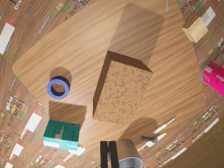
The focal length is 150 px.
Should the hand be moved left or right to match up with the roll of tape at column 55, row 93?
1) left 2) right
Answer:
1
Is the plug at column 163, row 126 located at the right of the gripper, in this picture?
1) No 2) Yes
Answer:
2
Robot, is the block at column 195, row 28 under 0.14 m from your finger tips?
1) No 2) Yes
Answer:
1
